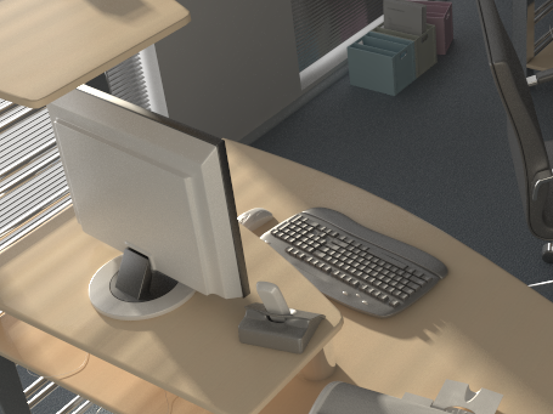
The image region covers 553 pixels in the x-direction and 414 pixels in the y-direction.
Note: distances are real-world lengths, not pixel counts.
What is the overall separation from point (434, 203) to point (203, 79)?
104cm

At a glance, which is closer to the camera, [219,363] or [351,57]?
[219,363]

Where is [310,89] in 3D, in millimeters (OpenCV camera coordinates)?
(155, -536, 4890)

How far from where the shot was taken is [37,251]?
2.57m

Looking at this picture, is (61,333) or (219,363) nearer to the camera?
(219,363)

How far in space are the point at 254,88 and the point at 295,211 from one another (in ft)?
5.89

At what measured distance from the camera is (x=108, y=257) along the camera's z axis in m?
2.52

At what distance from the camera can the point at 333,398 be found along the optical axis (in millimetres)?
2060

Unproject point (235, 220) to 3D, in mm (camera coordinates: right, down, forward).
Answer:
(-80, 26, 2162)

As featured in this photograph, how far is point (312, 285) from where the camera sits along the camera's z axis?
234 centimetres

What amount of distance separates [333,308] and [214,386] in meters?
0.31

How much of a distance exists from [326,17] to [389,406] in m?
3.19

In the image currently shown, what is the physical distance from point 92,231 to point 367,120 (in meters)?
2.36

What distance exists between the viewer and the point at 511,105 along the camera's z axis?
282cm

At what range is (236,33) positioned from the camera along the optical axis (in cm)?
438

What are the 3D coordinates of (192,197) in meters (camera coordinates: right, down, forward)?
(-0.16, -0.02, 2.13)

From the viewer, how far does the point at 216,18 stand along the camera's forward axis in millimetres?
4257

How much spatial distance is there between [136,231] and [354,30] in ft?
10.0

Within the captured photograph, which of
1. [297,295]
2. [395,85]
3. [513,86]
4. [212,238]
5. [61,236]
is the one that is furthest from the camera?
[395,85]

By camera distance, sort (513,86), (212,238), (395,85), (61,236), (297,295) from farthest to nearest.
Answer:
(395,85)
(513,86)
(61,236)
(297,295)
(212,238)

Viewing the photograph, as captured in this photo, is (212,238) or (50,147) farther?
(50,147)

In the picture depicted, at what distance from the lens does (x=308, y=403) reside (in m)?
2.27

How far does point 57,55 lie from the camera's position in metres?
2.07
